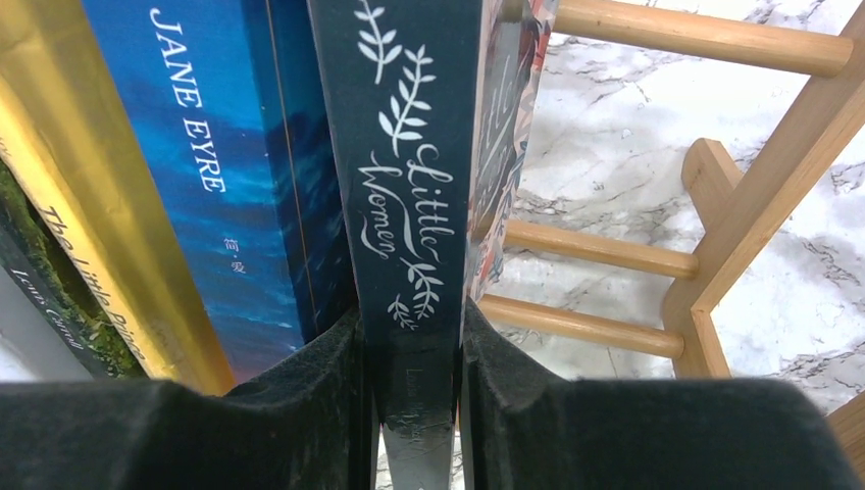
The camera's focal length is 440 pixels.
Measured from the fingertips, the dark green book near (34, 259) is 9.9cm away.
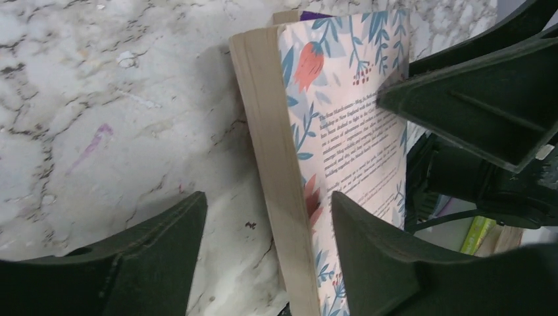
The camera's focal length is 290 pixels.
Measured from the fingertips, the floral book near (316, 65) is 7.0cm away.
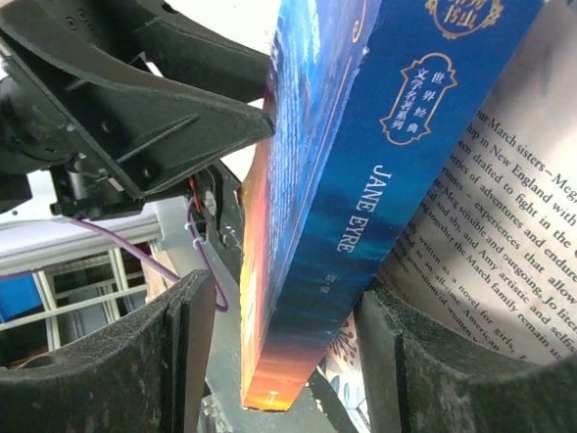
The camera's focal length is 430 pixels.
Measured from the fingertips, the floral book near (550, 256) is 8.4cm away.
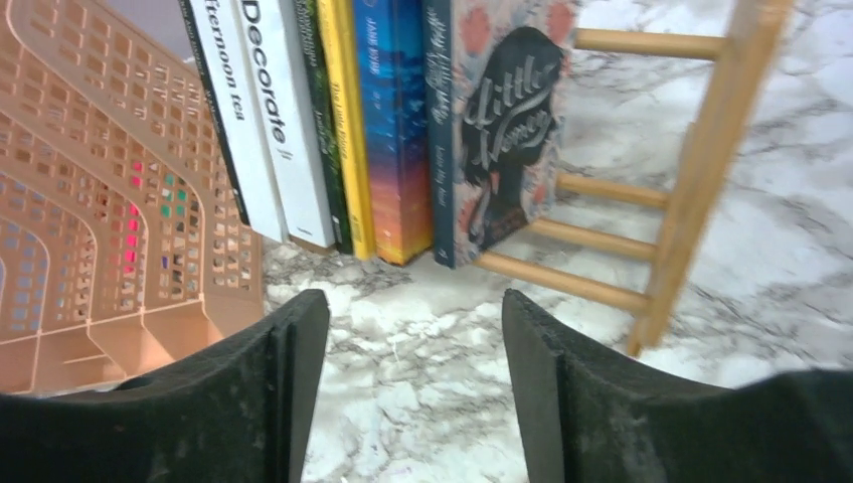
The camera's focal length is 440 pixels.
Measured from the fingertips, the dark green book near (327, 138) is 17.7cm away.
